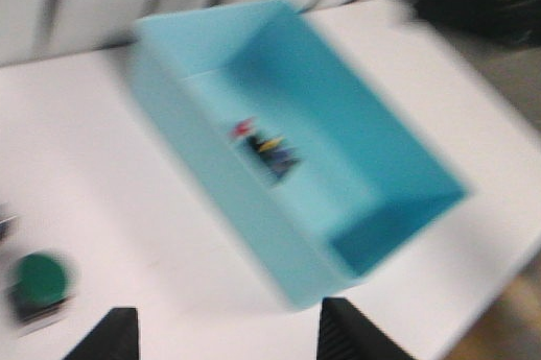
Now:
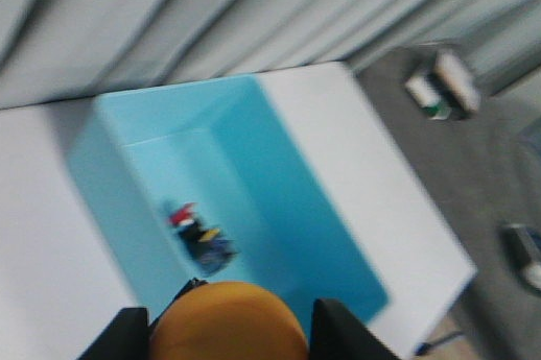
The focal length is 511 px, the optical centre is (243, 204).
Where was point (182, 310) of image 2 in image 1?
moved
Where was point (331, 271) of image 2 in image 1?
[406, 173]
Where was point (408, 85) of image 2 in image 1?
hidden
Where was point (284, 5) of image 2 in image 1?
out of view
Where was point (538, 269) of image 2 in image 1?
out of view
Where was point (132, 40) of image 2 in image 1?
out of view
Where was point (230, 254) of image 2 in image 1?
[297, 157]
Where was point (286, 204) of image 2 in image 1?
[353, 113]
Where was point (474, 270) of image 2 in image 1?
out of view
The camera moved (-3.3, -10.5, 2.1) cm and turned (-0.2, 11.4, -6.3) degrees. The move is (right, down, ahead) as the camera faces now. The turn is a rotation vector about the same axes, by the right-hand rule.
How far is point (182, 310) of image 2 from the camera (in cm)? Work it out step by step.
Same point in image 1: it moved, so can't triangulate
Estimated depth ≈ 11.6 cm
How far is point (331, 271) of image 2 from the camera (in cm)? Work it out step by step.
Same point in image 1: (406, 173)
Lens distortion: small
Without the rotation = (406, 173) rotated by (0.2, -11.4, 6.3) degrees = (302, 184)
Disparity in y = 184 - 271 = -87 px
Pixels from centre = 184 - 204 = -20 px
Depth = (focal length * move down - pixels from centre * move ahead) / disparity = (511 * (-10.5) - (-20) * 2.1) / (-87) = (-5365.5 - (-42)) / (-87) = -5323.5 / (-87) = 61.2 cm
